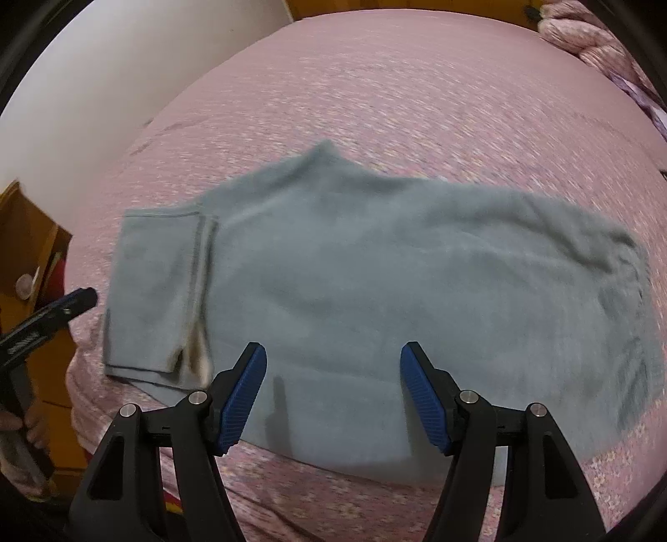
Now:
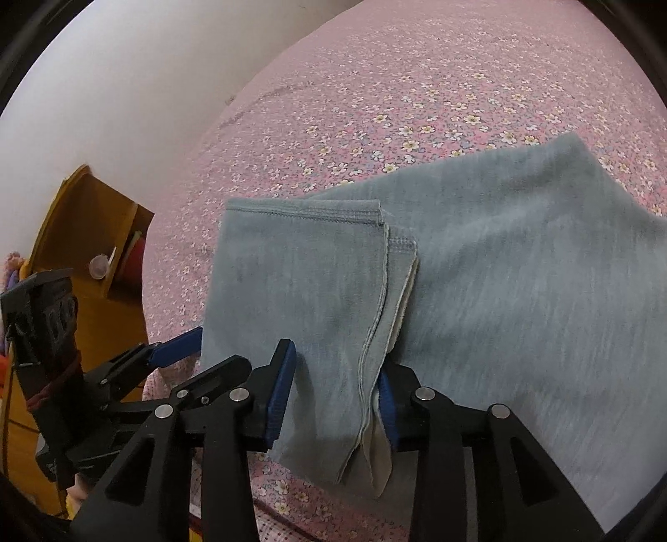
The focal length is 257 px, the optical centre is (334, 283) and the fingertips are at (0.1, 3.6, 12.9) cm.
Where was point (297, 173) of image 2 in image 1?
[169, 194]
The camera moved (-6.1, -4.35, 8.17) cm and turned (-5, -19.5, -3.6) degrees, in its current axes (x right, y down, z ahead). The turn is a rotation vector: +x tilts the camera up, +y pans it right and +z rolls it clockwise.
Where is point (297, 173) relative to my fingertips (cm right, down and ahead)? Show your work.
Same point in image 1: (169, 194)
Lens distortion: too large to triangulate
Estimated depth ≈ 18.2 cm
Right of the camera ≈ -2.8 cm
Down from the camera ≈ -8.3 cm
Offset = (right, down, depth) − fingertips = (-2.8, -8.3, 18.2) − (0.1, 3.6, 12.9) = (-2.9, -11.9, 5.3) cm
Between the fingers? no
